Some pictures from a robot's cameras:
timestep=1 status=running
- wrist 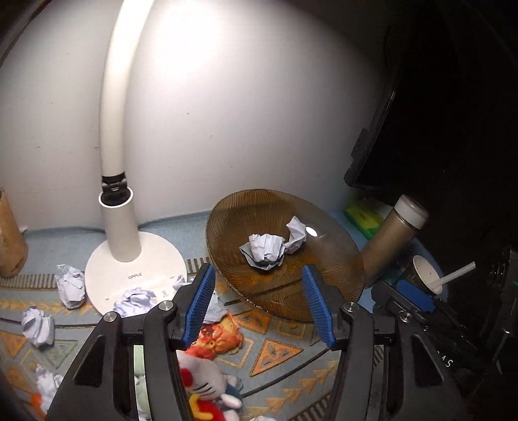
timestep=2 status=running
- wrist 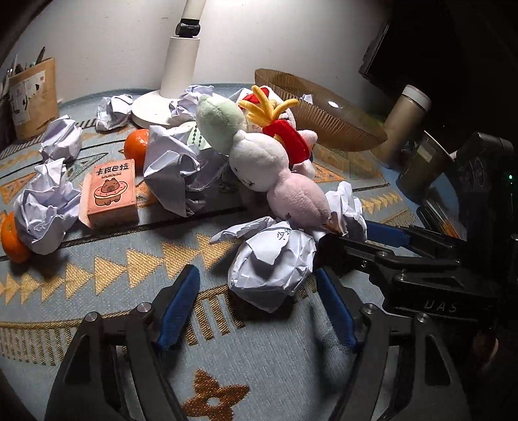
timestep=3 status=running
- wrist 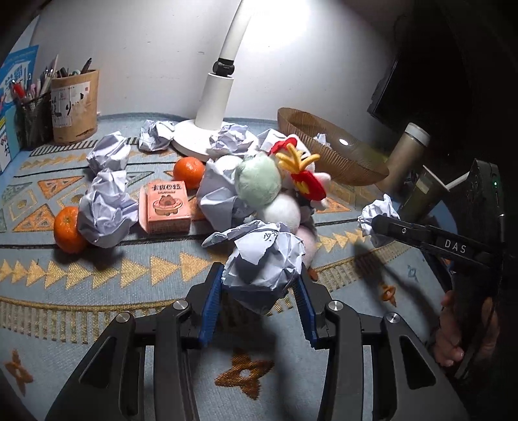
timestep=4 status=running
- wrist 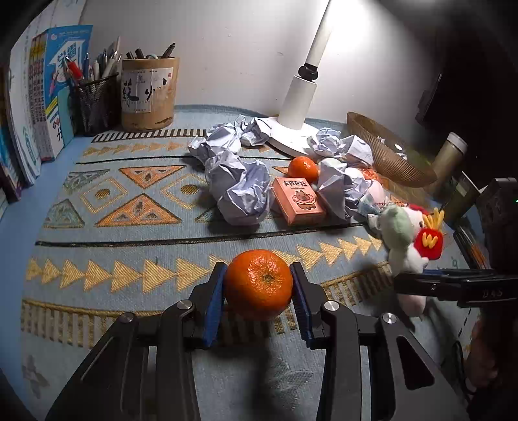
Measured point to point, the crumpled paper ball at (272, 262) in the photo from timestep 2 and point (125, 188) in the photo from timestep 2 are 11.7 centimetres apart.
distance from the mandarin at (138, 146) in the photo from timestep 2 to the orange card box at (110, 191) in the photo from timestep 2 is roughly 5.2 centimetres
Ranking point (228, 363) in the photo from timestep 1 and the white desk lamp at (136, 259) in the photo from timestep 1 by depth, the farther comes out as the white desk lamp at (136, 259) in the photo from timestep 1.
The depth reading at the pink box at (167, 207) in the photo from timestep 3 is 16.8 centimetres.
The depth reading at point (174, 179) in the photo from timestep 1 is 29.1 centimetres.
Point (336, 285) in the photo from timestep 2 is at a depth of 9.1 centimetres.
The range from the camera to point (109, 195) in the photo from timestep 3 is 12.5 centimetres.
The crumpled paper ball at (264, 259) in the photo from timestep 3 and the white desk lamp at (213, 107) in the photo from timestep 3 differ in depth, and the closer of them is the crumpled paper ball.
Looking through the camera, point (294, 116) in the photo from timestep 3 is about 44.6 centimetres away.
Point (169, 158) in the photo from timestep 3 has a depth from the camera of 25.8 centimetres.
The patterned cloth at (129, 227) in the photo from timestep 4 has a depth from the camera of 15.1 centimetres.
